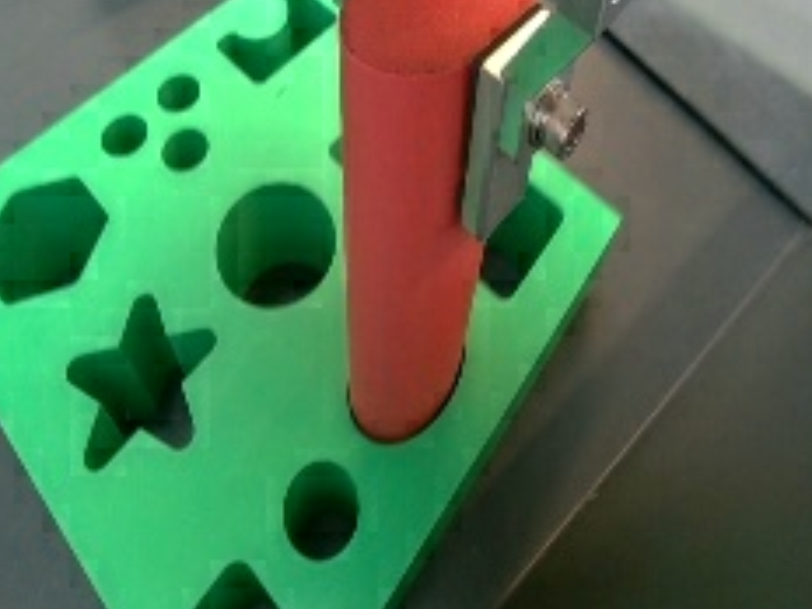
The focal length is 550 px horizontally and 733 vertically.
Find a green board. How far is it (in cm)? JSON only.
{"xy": [64, 383], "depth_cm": 20.8}
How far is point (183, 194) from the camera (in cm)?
25.2
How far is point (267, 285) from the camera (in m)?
0.289
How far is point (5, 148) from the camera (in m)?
0.325
